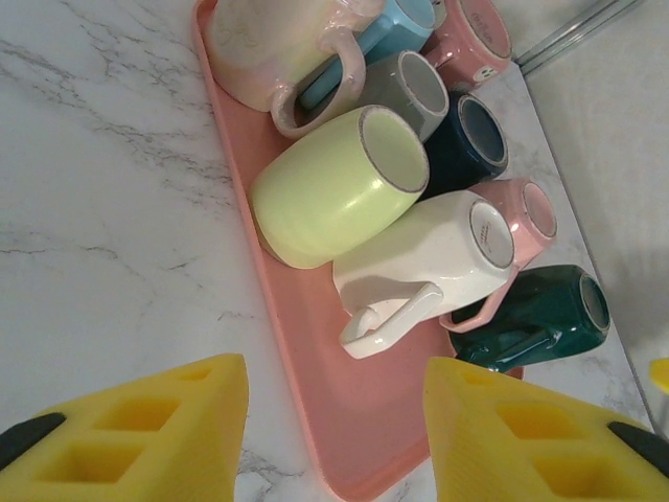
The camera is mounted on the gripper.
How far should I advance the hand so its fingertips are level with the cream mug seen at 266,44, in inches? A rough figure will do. Around 9 in
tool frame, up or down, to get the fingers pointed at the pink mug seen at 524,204 Down
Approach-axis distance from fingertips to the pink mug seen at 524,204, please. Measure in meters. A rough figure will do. Around 0.21 m
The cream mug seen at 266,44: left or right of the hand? Left
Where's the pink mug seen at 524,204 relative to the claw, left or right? Right
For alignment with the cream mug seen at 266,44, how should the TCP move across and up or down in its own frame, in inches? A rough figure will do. Left 2 in and up 2 in
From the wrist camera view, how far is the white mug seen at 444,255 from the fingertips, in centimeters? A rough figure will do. Around 16 cm
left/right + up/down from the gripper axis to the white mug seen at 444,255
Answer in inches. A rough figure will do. Right 2 in and down 2 in
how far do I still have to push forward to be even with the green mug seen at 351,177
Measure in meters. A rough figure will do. Around 0.14 m
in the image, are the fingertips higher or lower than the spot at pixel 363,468 Higher
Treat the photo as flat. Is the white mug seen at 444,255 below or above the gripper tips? Above
